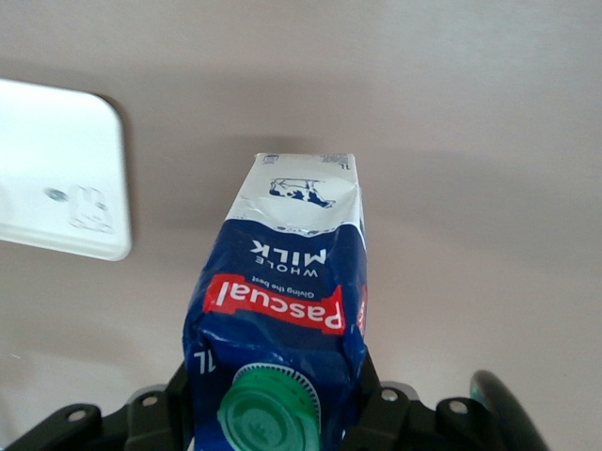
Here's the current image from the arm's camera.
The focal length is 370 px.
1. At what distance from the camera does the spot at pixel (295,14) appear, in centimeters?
35.5 centimeters
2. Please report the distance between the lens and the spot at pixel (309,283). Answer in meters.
0.150 meters
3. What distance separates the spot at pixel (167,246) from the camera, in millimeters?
495 millimeters
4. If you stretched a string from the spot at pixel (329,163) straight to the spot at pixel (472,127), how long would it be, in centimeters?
19.8 centimeters
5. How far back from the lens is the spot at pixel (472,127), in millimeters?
376 millimeters
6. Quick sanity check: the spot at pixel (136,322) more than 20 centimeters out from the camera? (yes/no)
Yes
